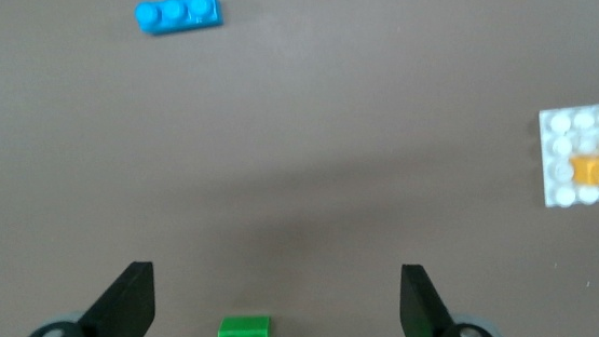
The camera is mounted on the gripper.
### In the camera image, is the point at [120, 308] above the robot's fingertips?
No

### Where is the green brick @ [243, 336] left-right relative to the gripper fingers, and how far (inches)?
Left by 3 inches

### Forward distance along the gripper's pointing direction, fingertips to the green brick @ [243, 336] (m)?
0.34 metres

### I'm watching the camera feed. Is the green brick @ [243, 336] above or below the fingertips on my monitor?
Below

